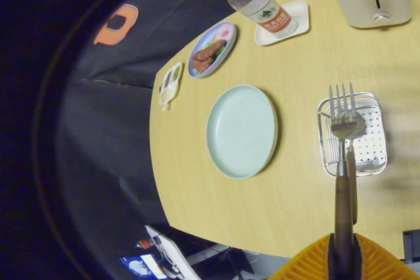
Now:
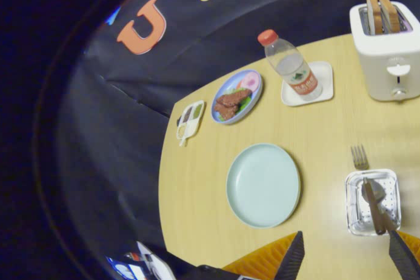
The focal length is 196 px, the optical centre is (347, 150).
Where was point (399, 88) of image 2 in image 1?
[381, 14]
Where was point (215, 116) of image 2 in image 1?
[192, 72]
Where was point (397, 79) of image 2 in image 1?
[377, 4]
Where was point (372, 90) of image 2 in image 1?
[350, 17]
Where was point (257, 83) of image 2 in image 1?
[231, 33]
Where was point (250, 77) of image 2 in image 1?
[224, 28]
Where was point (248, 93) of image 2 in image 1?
[223, 42]
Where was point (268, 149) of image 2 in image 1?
[243, 90]
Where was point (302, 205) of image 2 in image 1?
[282, 146]
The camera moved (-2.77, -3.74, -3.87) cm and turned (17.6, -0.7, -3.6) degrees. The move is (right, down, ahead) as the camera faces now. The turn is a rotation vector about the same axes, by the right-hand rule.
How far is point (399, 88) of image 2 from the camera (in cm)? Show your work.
Match in image 1: (381, 14)
Lens distortion: too large to triangulate
Estimated depth ≈ 35.1 cm
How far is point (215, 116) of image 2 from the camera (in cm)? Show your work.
Match in image 1: (192, 72)
Lens distortion: too large to triangulate
Estimated depth ≈ 49.8 cm
